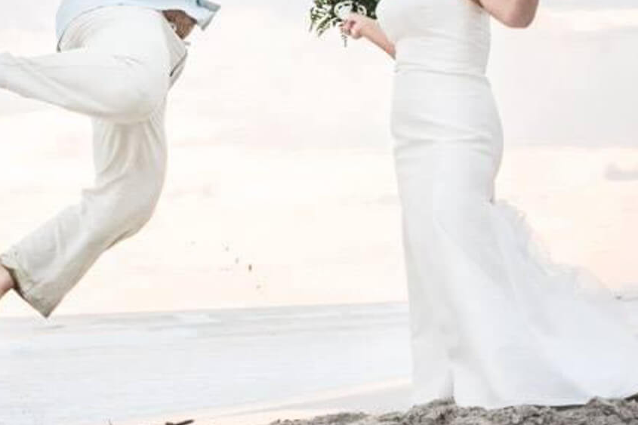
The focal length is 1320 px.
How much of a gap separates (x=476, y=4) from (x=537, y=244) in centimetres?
120

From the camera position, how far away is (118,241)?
588cm

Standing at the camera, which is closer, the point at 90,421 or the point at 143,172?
the point at 143,172

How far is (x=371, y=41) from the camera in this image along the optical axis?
6.80 meters

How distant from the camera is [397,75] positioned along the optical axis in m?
6.49

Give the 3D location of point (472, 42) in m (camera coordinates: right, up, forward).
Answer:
(0.73, 0.82, 6.31)

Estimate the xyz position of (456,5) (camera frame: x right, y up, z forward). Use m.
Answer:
(0.65, 0.98, 6.23)

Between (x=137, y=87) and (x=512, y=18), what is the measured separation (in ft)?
5.78

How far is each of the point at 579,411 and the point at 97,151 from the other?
2321 millimetres

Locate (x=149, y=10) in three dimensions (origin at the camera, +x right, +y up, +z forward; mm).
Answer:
(-728, 863, 5572)

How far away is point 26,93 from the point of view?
5.18 meters

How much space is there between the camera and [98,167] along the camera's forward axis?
574cm

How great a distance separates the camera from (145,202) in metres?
5.74

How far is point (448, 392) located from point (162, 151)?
173cm

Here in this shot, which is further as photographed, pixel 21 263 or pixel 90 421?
pixel 90 421

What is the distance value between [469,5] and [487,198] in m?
0.92

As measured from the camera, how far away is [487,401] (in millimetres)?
5909

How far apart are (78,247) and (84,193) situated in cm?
24

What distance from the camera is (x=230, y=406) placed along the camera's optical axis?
10.2 meters

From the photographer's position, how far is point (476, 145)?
20.5 feet
